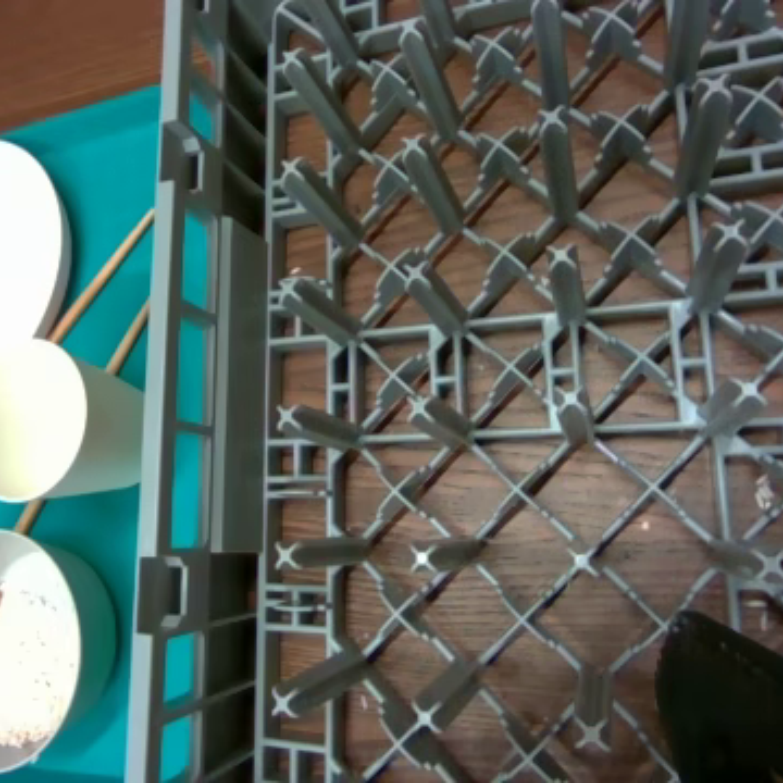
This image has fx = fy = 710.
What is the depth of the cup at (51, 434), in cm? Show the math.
True span ≈ 7.1 cm
Endpoints: (51, 344), (51, 496)
Span in the image = 496 - 344 = 152 px
Distance from the camera = focal length × true span / span in the image = 710 × 7.1 / 152 = 33.2 cm
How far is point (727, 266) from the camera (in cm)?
24.7
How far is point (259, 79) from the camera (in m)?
0.404
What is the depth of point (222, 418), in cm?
32.5
